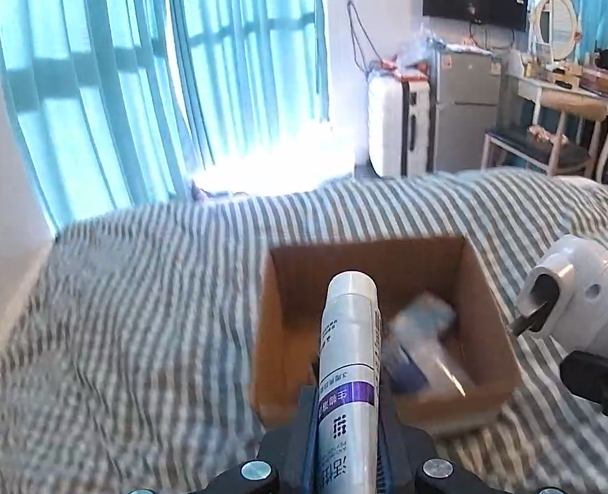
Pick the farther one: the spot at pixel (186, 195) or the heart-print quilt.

No heart-print quilt in view, so I can't say.

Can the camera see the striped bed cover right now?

Yep.

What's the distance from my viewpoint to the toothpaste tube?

The camera sees the toothpaste tube at a depth of 0.10 metres.

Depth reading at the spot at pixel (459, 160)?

As far as I can tell, the spot at pixel (459, 160) is 2.28 metres from the camera.

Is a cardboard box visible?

Yep.

